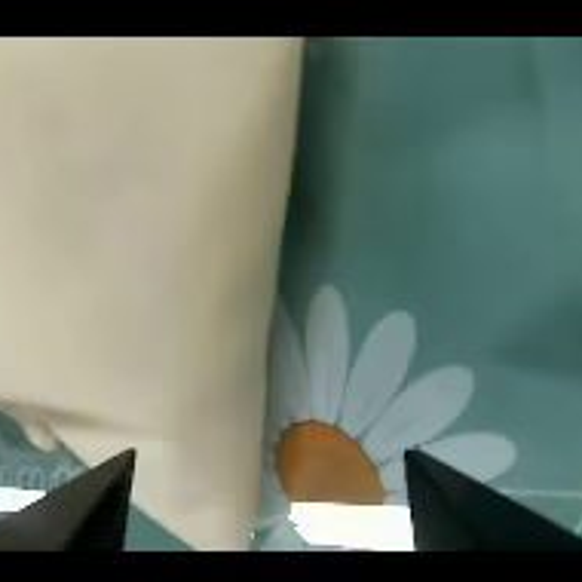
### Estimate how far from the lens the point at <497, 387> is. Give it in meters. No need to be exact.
0.17 m

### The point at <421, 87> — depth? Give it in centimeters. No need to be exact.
16 cm

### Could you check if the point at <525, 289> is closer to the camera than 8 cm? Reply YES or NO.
NO

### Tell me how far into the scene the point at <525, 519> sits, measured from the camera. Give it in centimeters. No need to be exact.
15 cm

